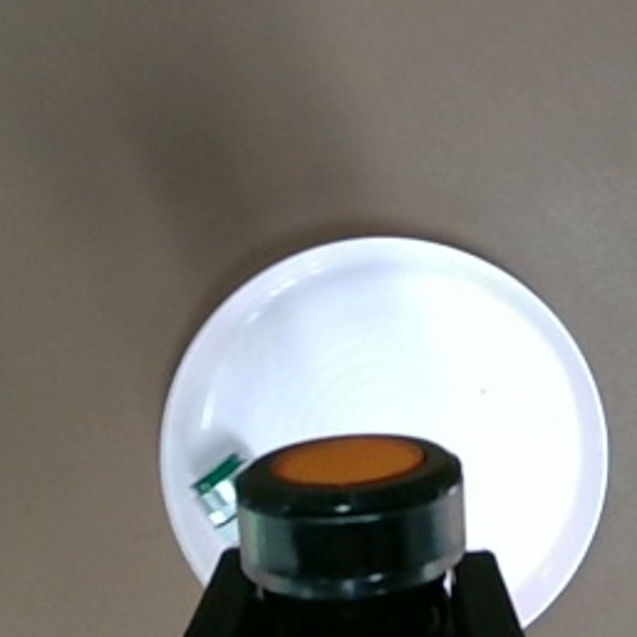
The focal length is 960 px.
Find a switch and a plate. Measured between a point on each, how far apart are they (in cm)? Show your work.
Switch: at (350, 514), depth ≈ 13.2 cm
Plate: at (482, 370), depth ≈ 40.6 cm
Gap in the image plane ≈ 3.7 cm
Depth gap = 40.6 − 13.2 = 27.4 cm
Total distance = √(gap in the image plane² + depth gap²) = √(3.7² + 27.4²) = 27.6 cm
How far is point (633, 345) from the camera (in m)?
0.409
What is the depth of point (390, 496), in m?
0.137
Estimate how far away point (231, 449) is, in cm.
40.7
